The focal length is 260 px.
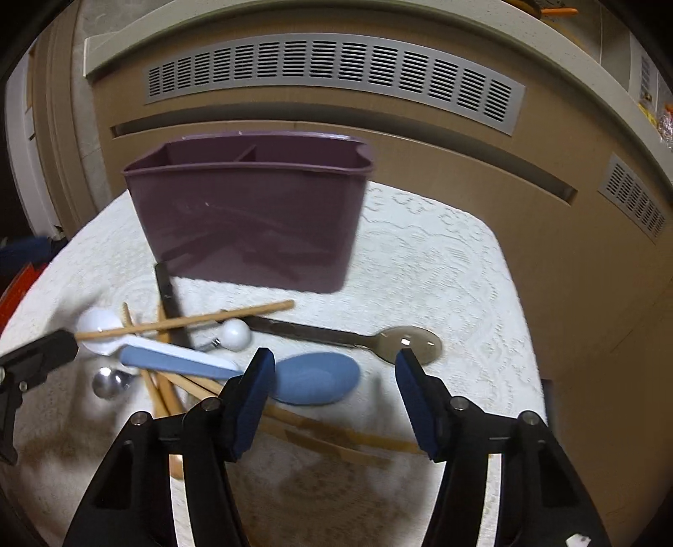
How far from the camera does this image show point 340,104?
0.28 m

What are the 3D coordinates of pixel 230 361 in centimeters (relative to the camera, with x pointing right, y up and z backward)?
(-6.9, -5.0, -15.5)

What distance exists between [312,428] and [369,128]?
13.52 inches

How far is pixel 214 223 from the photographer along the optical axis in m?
0.17

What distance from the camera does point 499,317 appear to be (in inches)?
8.30

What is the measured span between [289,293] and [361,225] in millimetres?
129

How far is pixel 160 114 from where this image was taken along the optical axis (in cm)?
30.7

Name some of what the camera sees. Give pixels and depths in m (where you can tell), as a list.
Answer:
- dark handle (414, 343)
- small steel spoon (110, 381)
- blue spoon (311, 379): 0.149 m
- white lace cloth (442, 261)
- white spoon (99, 326)
- purple divided utensil caddy (253, 219): 0.164 m

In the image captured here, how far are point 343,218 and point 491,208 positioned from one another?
0.28m

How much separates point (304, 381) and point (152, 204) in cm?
16.6

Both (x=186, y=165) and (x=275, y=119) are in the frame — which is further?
(x=275, y=119)

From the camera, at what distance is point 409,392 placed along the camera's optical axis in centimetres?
9.4

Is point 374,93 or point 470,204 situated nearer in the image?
point 374,93

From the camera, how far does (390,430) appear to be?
14.0cm

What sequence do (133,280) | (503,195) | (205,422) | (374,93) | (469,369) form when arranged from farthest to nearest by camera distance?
(503,195) → (374,93) → (133,280) → (469,369) → (205,422)

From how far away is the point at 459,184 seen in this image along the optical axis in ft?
1.04

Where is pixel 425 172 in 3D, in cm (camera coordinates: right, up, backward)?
(12.4, 15.5, -31.8)

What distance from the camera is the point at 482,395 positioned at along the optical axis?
0.16 meters
